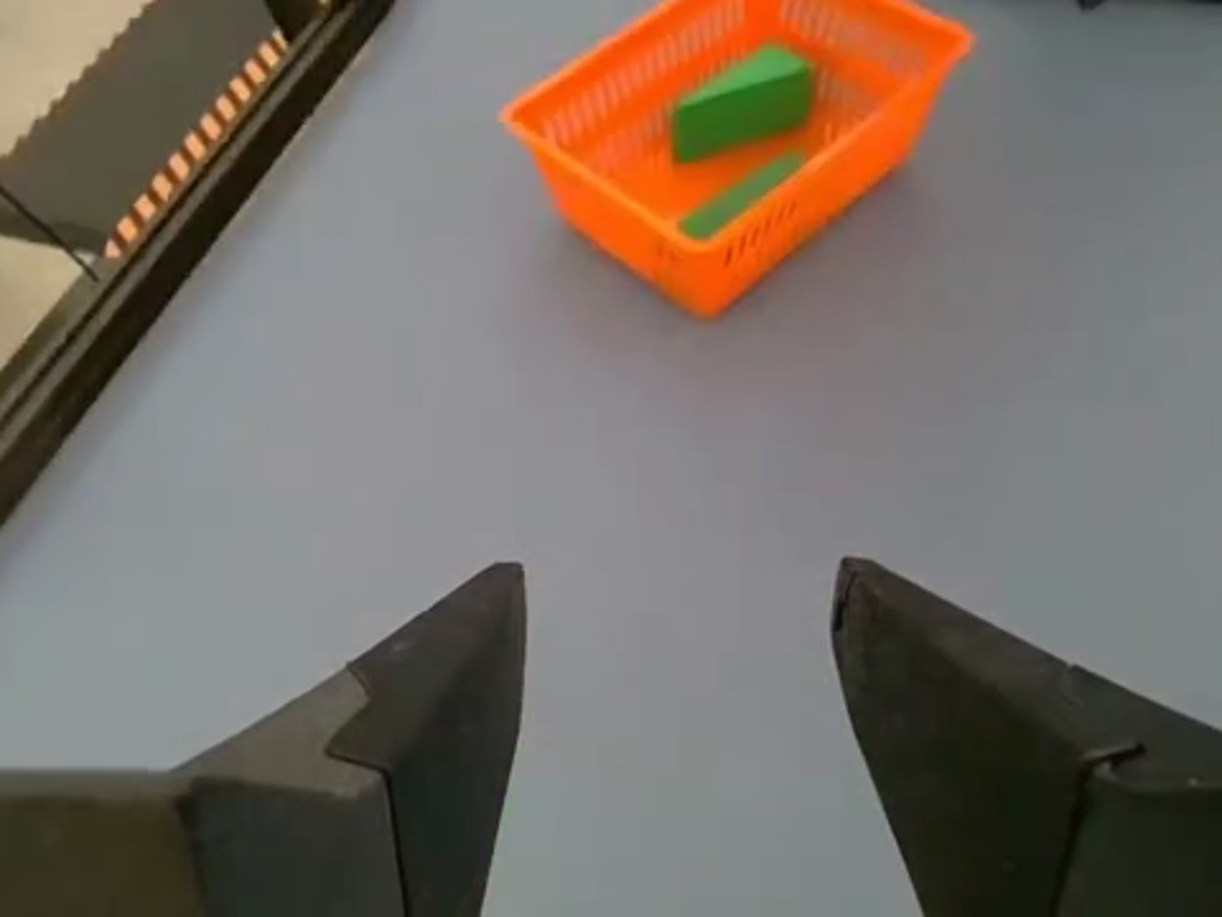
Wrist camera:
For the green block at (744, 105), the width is 3 centimeters.
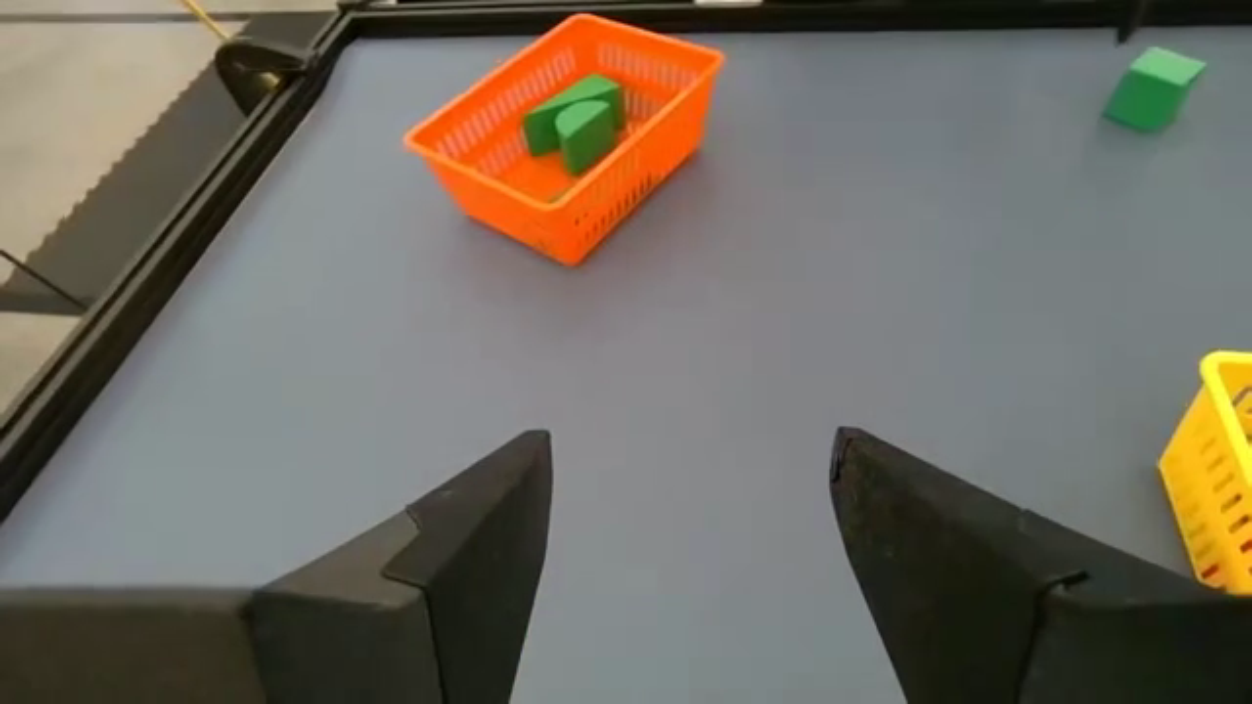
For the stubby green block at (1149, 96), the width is 3 centimeters.
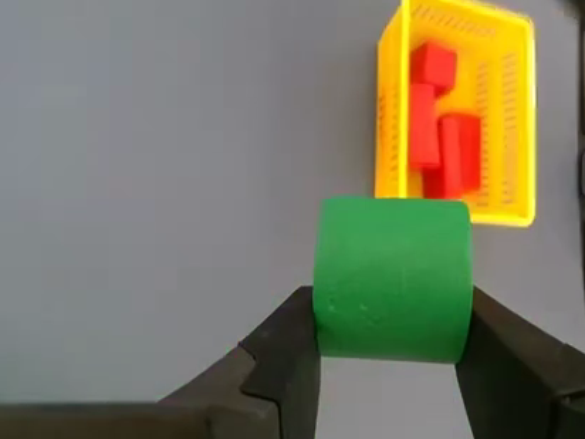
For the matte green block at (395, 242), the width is 3 centimeters.
